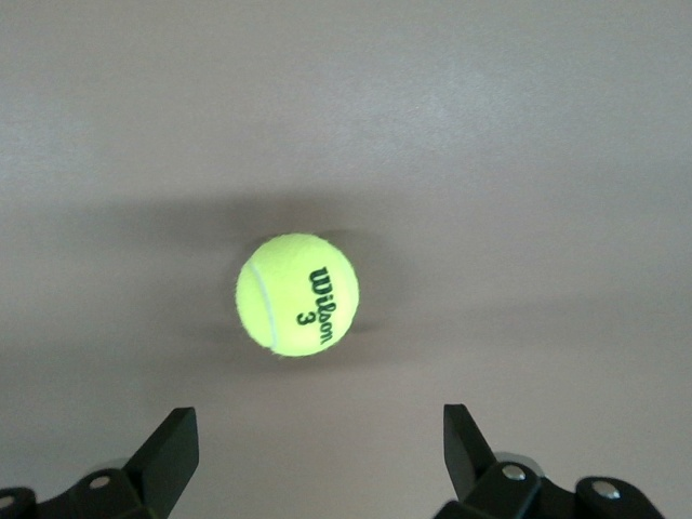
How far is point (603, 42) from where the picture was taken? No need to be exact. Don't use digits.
twenty-four centimetres

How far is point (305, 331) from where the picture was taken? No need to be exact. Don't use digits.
twenty-one centimetres

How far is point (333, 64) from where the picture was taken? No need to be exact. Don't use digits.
twenty-four centimetres

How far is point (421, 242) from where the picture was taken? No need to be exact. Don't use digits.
twenty-six centimetres

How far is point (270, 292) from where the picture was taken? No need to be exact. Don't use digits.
twenty-one centimetres

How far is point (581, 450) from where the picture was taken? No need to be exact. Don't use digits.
thirty centimetres

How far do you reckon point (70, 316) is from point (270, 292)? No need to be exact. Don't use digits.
fifteen centimetres

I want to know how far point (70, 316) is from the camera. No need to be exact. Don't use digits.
twenty-seven centimetres

